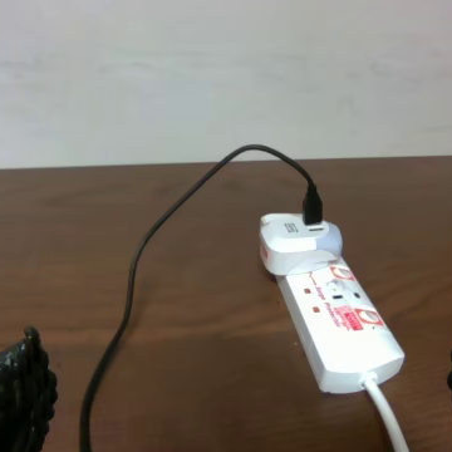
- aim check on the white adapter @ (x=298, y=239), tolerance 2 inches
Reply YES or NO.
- NO
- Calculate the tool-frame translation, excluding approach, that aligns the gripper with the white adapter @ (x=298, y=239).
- Right 4.5 centimeters, down 8.3 centimeters.
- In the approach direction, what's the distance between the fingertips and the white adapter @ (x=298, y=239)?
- 23.6 centimeters.
